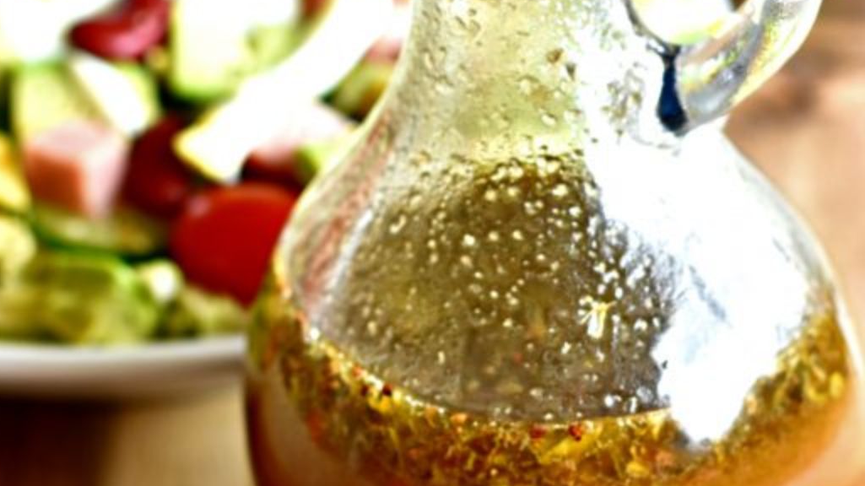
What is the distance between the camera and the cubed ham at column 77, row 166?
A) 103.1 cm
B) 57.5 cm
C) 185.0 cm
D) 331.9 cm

B)

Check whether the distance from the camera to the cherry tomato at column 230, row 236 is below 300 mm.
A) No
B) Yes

A)

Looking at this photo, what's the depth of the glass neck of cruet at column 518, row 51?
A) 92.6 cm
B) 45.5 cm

B)

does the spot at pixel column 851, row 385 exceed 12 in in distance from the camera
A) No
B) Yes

B)

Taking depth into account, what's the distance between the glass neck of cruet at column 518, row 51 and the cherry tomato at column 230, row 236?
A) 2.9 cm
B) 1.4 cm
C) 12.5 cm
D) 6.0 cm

C)

